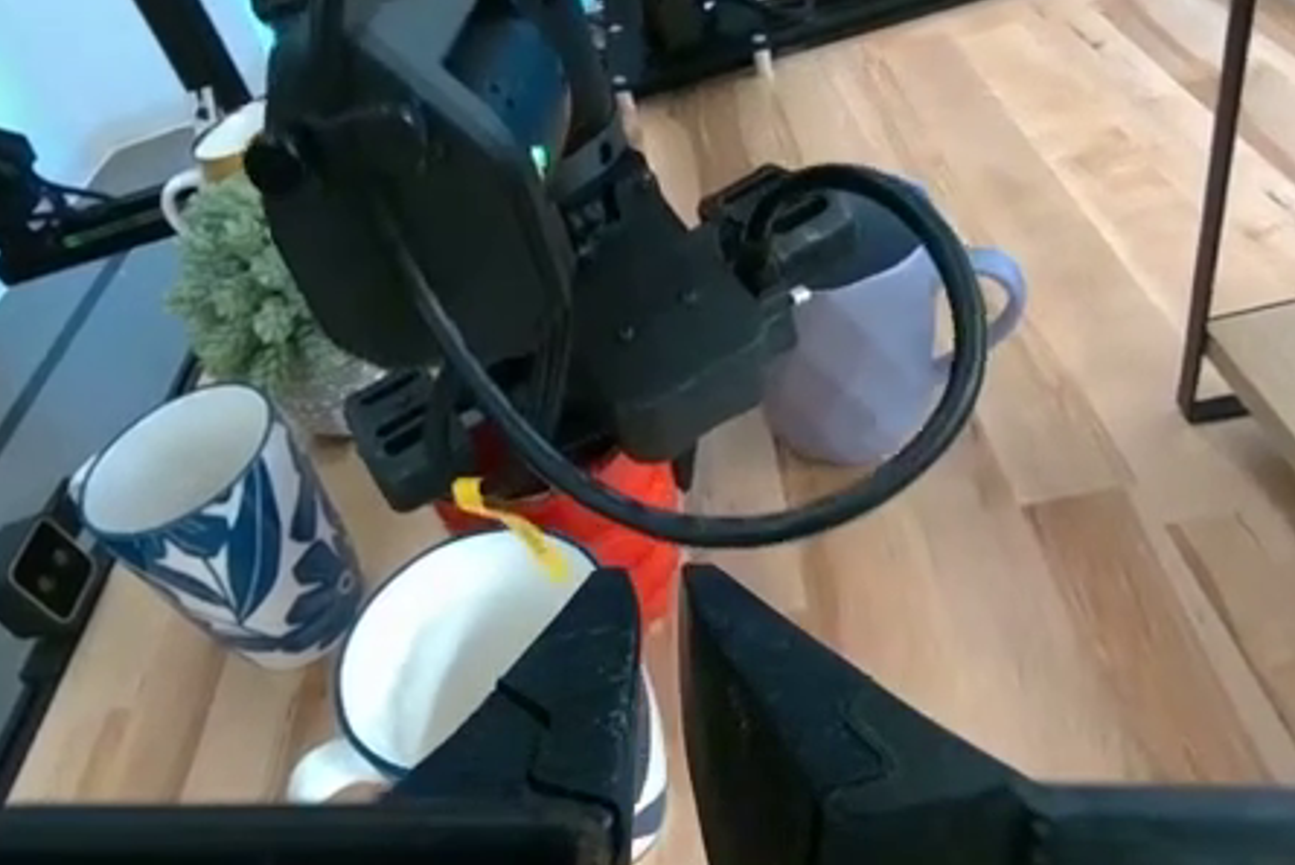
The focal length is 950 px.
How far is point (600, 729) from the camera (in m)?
0.067
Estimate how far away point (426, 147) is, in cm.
18.0
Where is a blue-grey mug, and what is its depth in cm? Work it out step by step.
Position in the image: (280, 578)
Opposite edges: (142, 417), (320, 655)
Size in the image = √((320 − 142)² + (655 − 417)²) = 297 px
Real size ≈ 12.8 cm
Depth = focal length × real size / size in the image = 950 × 12.8 / 297 = 40.9 cm
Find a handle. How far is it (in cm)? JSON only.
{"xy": [333, 767], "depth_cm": 26.2}
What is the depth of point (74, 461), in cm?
230.1
